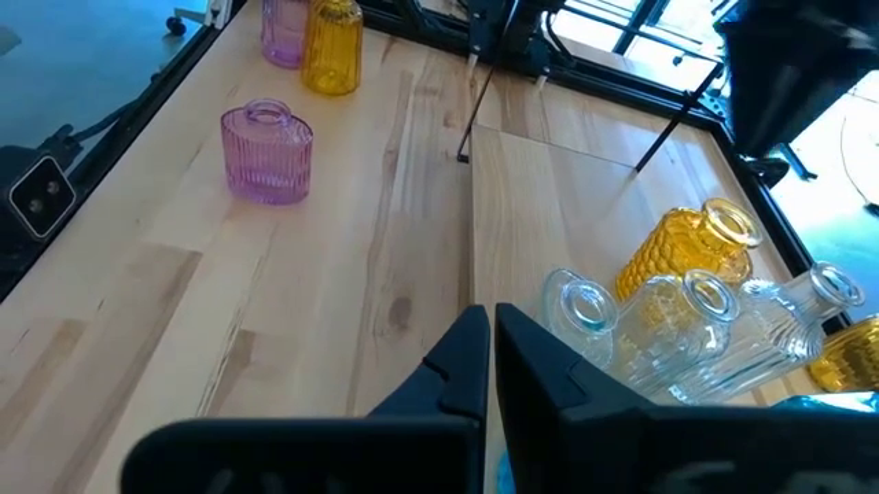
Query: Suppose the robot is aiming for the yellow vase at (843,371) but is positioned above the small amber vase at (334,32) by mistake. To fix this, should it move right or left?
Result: right
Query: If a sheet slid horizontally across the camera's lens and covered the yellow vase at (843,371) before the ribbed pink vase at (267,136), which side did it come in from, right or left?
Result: right
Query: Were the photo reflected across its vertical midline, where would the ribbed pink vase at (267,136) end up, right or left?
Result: right
